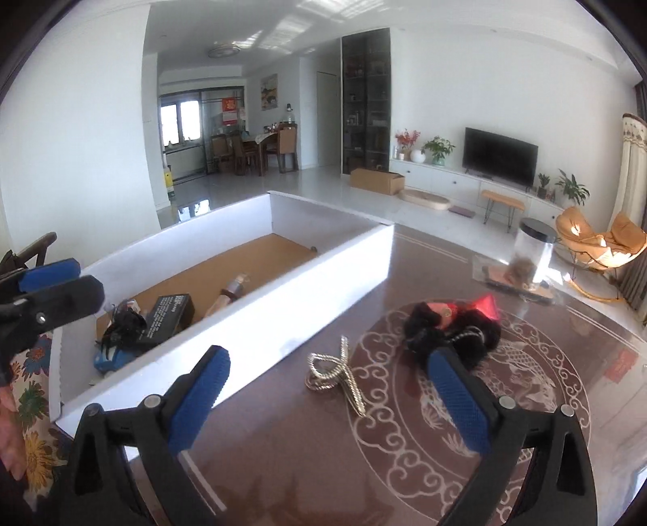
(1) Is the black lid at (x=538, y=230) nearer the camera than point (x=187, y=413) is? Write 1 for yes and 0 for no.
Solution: 0
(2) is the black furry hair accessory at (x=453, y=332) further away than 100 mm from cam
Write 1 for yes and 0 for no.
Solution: 1
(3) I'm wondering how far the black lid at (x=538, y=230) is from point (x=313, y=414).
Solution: 449 mm.
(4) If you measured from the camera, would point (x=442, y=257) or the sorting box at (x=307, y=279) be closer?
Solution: The sorting box at (x=307, y=279).
